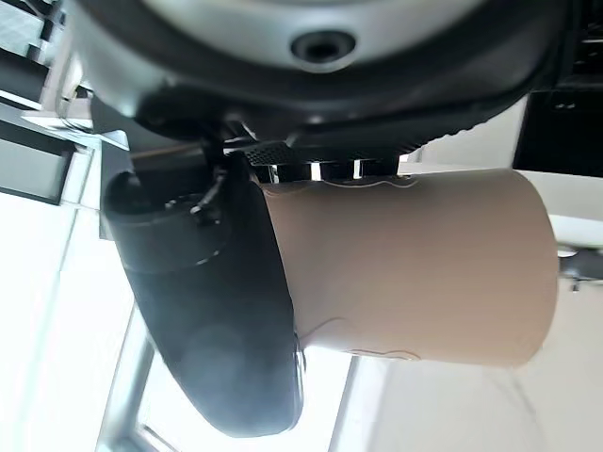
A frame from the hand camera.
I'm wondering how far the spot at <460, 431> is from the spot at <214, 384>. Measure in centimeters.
75.3
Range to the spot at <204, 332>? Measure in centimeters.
6.6
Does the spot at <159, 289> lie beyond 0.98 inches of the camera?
yes
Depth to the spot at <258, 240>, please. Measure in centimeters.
6.9
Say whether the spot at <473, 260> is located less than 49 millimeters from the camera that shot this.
no
